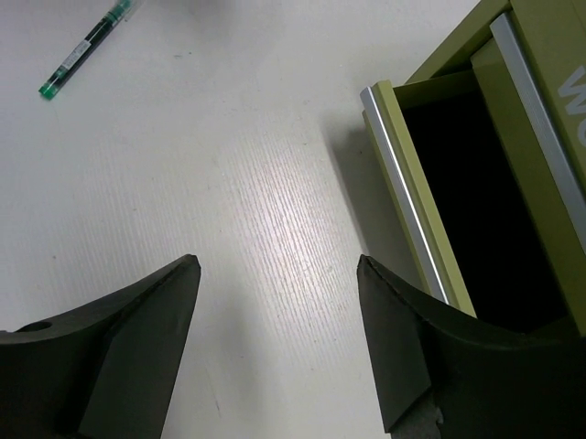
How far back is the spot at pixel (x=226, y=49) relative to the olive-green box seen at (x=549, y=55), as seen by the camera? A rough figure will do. approximately 5 inches
